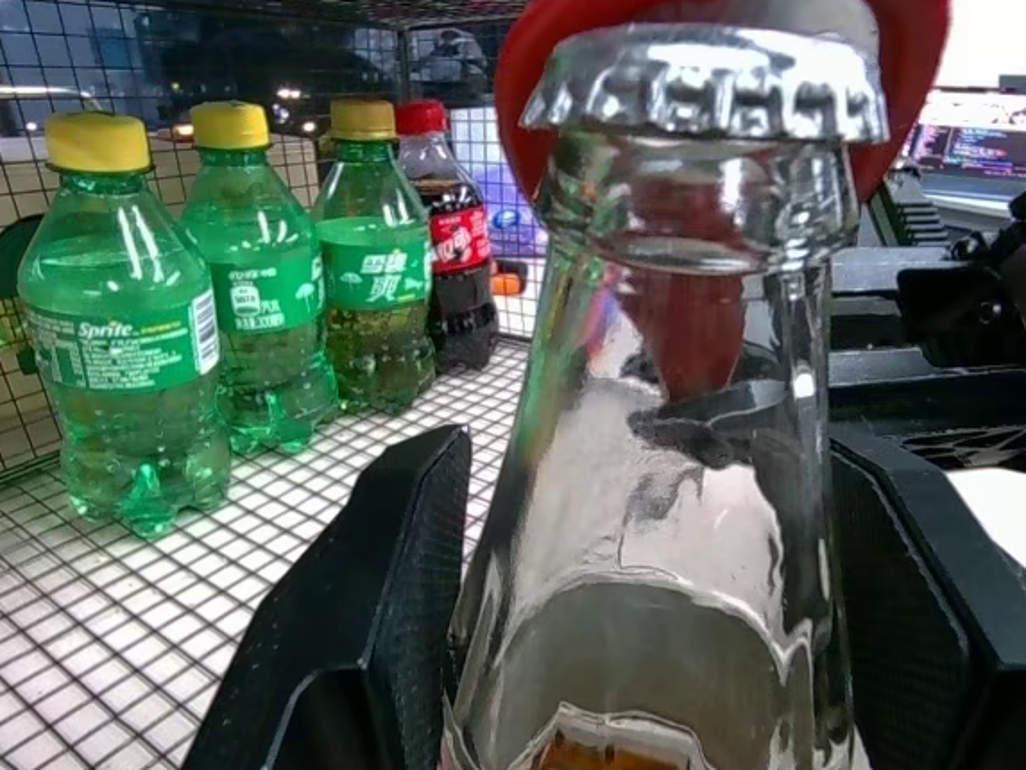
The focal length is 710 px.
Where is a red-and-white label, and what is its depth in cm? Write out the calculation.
Location: (462, 230)
Opposite edges: (457, 211), (461, 268)
Apparent size = √((461 - 457)² + (268 - 211)²) = 57 px
True size ≈ 3.3 cm
Depth = focal length × true size / apparent size = 710 × 3.3 / 57 = 41.1 cm
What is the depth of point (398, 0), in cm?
40.9
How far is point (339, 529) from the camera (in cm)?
7.3
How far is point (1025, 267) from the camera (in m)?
0.12
